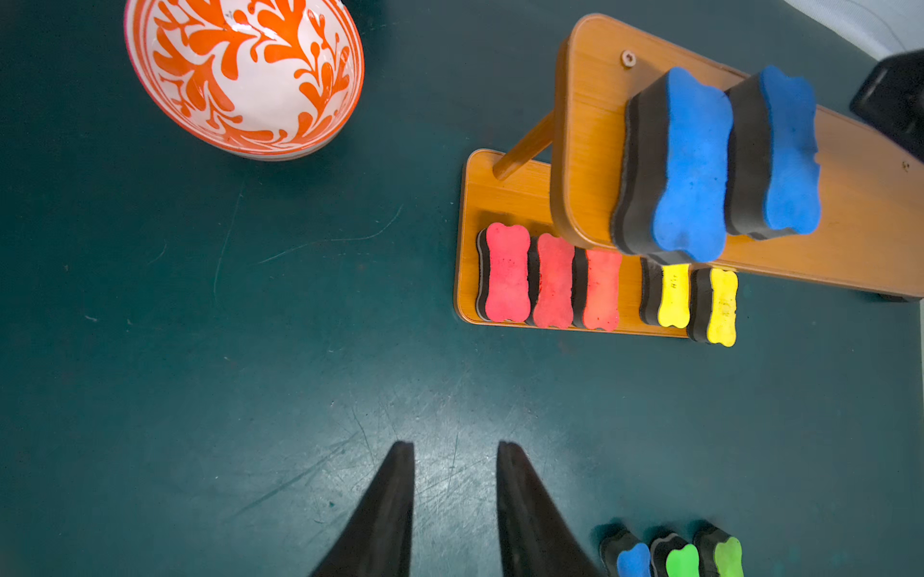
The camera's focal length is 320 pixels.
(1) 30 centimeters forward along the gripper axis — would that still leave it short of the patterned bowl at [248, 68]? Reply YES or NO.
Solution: NO
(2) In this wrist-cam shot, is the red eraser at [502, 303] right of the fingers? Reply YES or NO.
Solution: YES
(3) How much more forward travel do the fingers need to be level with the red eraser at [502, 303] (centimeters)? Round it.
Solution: Something like 15 centimeters.
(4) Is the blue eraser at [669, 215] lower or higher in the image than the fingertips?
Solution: In the image, the blue eraser at [669, 215] appears higher than the fingertips.
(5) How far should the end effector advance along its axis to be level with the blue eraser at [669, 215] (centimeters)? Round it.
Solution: Around 5 centimeters forward.
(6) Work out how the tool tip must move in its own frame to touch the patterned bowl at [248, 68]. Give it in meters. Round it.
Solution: Go 0.14 meters left, 0.11 meters up and 0.18 meters forward.
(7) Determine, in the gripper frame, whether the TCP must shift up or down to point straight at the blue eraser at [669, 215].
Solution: In the gripper's own frame, the vertical direction toward the blue eraser at [669, 215] is up.
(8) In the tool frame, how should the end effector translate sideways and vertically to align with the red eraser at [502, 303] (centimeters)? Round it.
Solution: To line the gripper up with the red eraser at [502, 303] in its own frame, it should move 3 centimeters right and 4 centimeters down.
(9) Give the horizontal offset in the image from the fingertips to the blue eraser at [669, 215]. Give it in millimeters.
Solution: About 79 millimeters right, I think.
